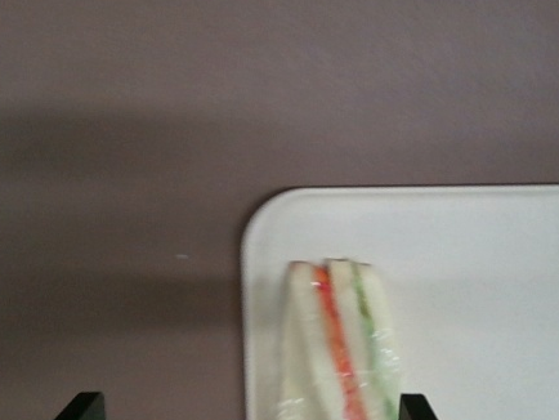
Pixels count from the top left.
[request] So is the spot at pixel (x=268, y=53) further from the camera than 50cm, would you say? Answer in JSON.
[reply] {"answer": false}
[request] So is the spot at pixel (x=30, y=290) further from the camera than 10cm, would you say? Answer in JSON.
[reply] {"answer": true}
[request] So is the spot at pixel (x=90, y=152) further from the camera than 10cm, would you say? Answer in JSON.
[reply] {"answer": true}
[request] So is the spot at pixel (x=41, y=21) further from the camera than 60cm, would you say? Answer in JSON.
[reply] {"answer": false}
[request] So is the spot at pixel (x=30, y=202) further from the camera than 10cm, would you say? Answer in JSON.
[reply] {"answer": true}
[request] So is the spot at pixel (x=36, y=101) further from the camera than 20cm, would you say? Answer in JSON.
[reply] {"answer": true}
